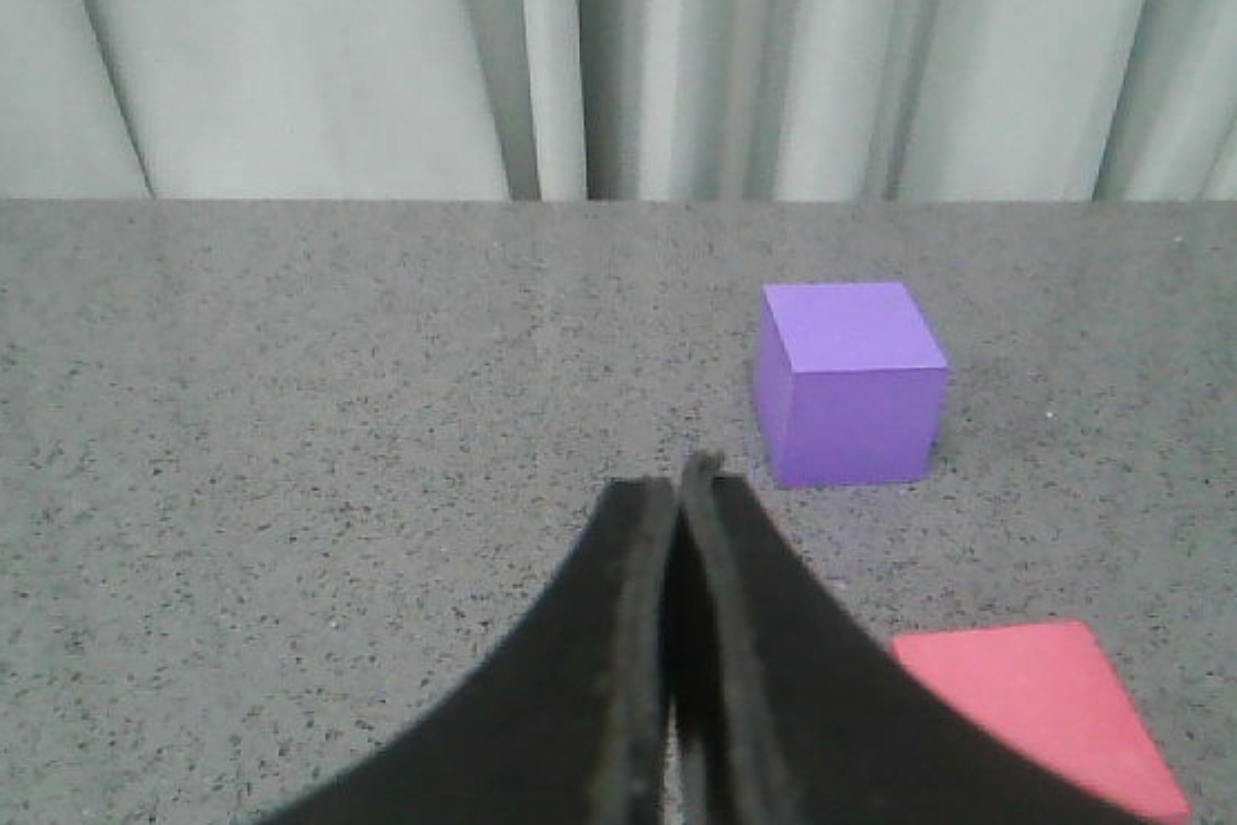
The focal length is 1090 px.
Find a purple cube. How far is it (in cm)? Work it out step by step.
Location: (852, 369)
Endpoints: (851, 284), (851, 482)
Size in the image = 482 − 284 = 198 px
Real size ≈ 8.2 cm
Depth = focal length × real size / size in the image = 1090 × 8.2 / 198 = 45.1 cm
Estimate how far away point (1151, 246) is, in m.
0.618
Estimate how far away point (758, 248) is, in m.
0.596
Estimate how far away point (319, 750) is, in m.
0.337
